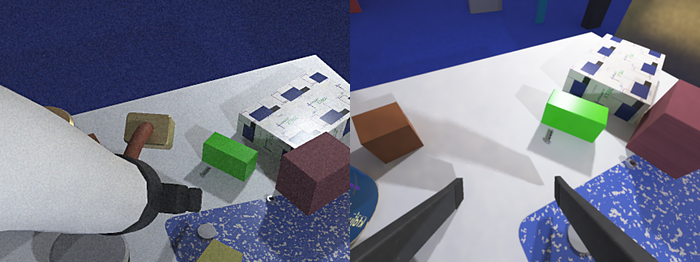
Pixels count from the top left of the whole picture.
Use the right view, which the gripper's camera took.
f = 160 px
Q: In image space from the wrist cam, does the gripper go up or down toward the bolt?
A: Seen from the hand camera, aiming at the bolt calls for a shift up.
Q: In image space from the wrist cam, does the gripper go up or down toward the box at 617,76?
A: Seen from the hand camera, aiming at the box at 617,76 calls for a shift up.
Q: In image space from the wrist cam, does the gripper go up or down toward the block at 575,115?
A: Seen from the hand camera, aiming at the block at 575,115 calls for a shift up.
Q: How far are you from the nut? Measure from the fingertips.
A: The distance separating the nut from the fingertips is 13.9 centimetres.
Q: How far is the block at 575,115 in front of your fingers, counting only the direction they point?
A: The block at 575,115 lies ahead of the gripper tips, along the gripper axis, by 4.0 centimetres.
